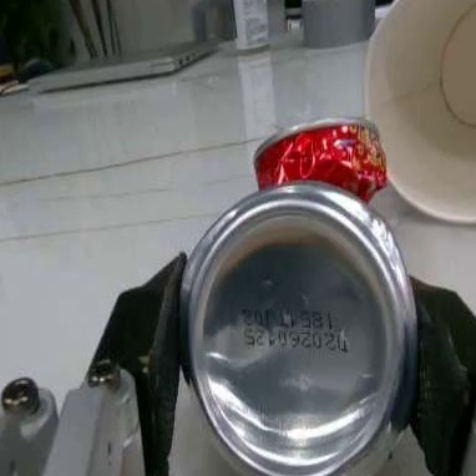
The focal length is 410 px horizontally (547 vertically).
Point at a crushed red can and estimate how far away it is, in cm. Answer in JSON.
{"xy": [339, 153], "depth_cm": 14.8}
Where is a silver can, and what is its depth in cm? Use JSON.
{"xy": [297, 315], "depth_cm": 10.6}
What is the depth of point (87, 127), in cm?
45.5
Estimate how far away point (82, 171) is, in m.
0.338
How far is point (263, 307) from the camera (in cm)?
10.8
